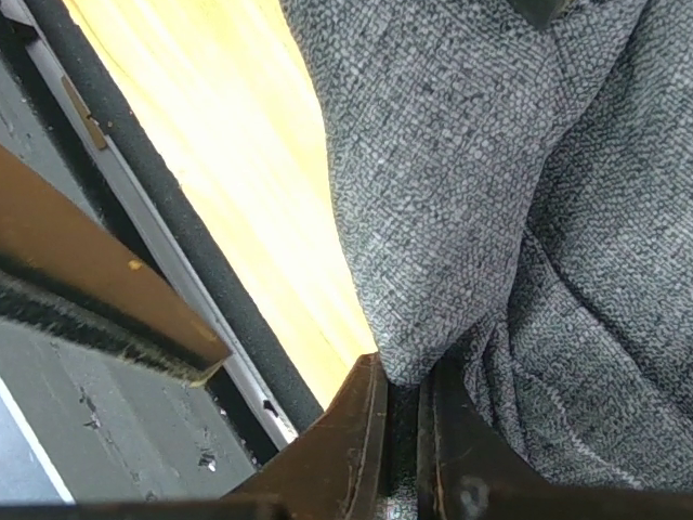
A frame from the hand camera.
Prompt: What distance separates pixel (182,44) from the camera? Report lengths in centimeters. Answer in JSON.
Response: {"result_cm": 19}

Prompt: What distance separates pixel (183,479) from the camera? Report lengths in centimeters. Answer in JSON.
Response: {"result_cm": 24}

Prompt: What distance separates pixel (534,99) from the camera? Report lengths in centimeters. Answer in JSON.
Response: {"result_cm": 11}

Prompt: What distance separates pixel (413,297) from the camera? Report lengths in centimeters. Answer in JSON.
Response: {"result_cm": 12}

